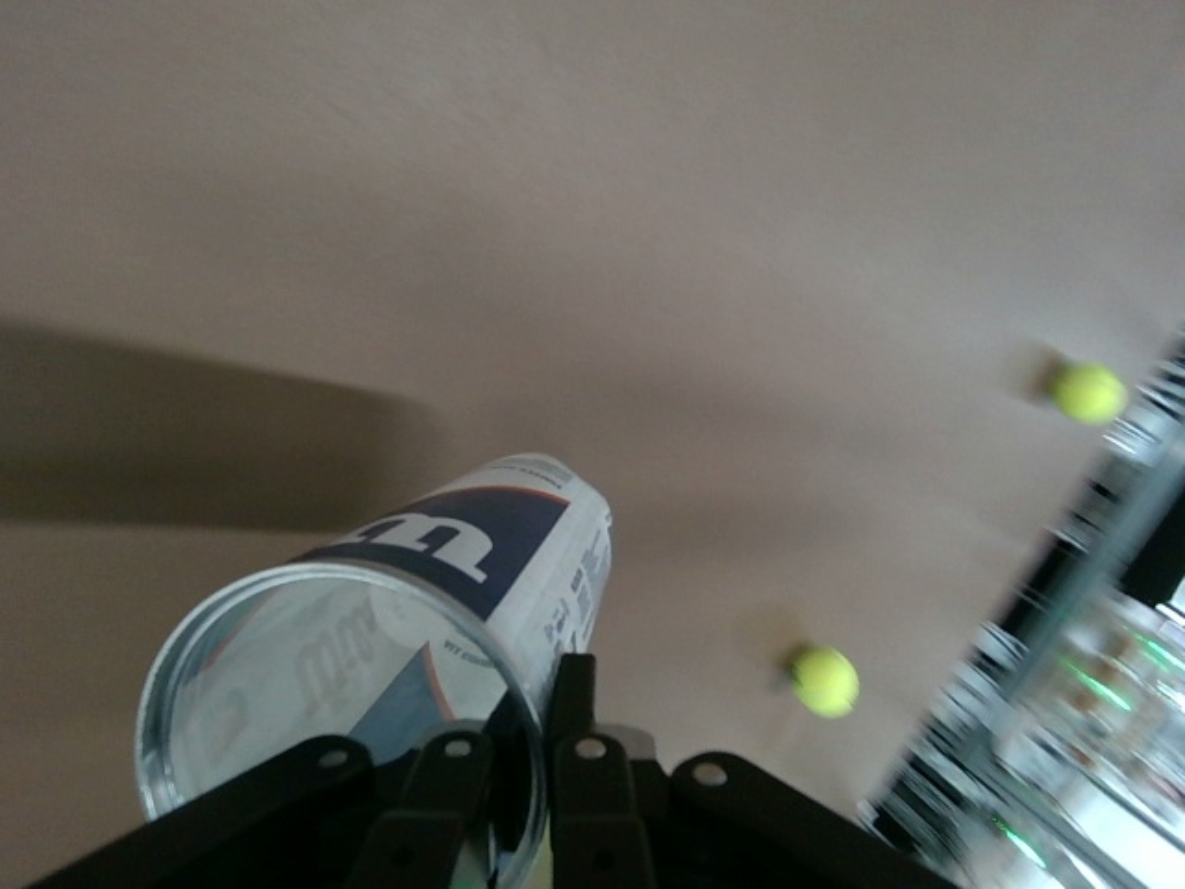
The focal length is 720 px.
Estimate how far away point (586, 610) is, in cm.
17.6
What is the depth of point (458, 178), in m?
0.314
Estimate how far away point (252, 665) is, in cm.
16.8
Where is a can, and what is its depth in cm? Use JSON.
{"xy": [413, 638], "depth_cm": 20.9}
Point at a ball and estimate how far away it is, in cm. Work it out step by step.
Pixel: (824, 676)
Edge pixels: (808, 646), (842, 714)
Size in pixels = sqrt((842 - 808)^2 + (714 - 646)^2) = 76 px
Actual size ≈ 7.7 cm
Distance from the camera = focal length * actual size / size in pixels = 720 * 7.7 / 76 = 72.9 cm
